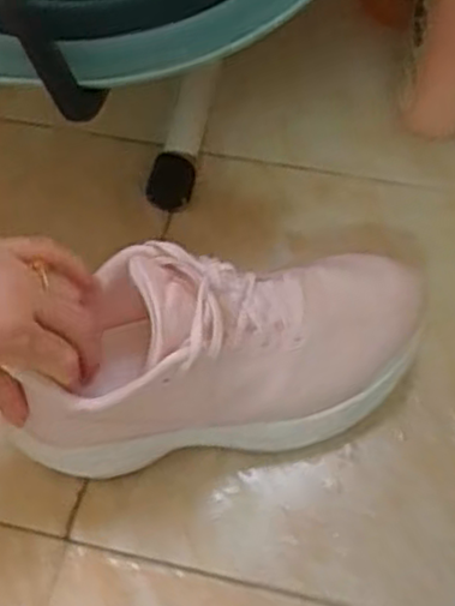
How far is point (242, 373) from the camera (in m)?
0.435
